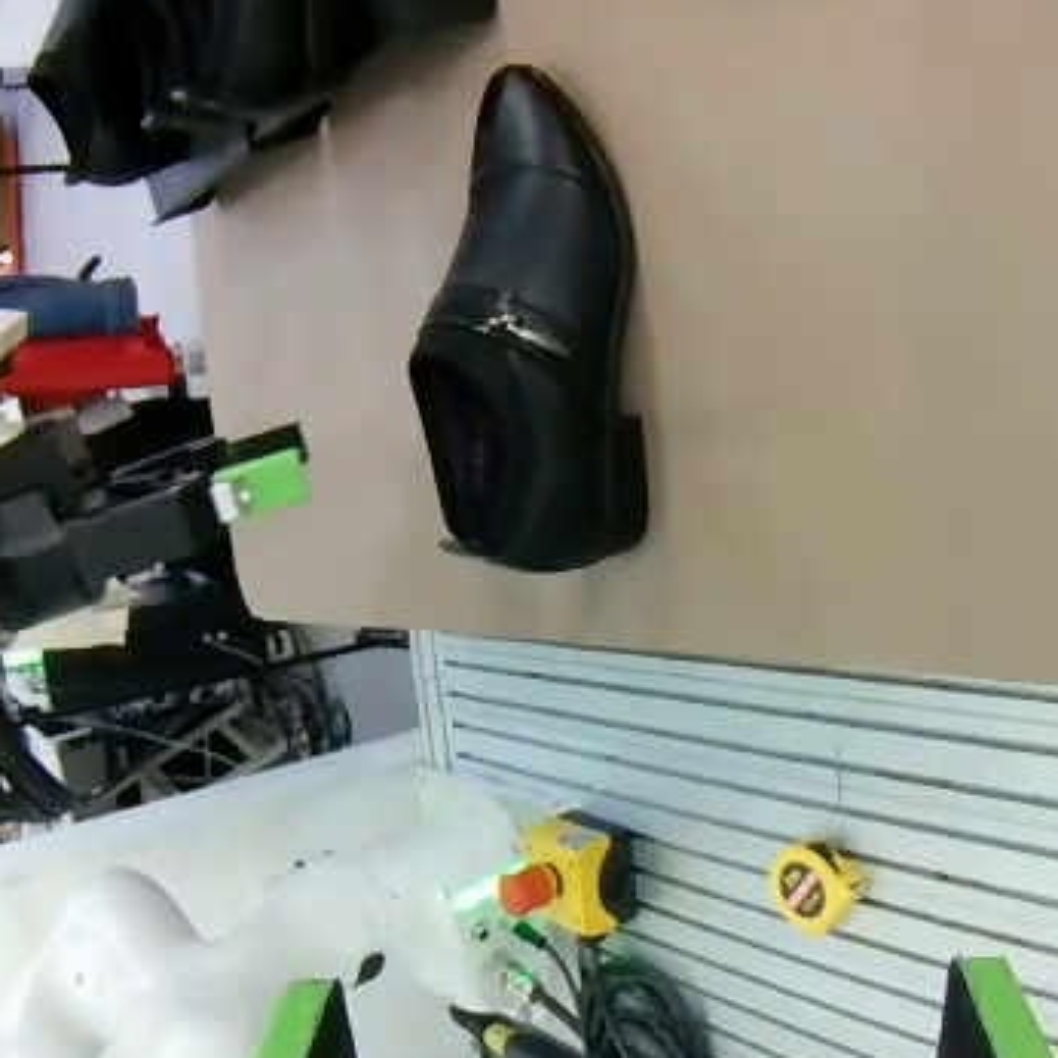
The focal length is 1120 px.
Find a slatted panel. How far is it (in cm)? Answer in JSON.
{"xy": [1028, 808], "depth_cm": 60.1}
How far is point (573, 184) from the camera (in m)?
0.524
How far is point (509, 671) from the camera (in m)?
0.964
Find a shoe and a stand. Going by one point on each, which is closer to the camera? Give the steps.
Shoe: pixel (542, 334), depth ≈ 51.7 cm
Stand: pixel (233, 163), depth ≈ 73.9 cm
Depths: 51.7 < 73.9
Answer: shoe
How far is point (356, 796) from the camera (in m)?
2.103
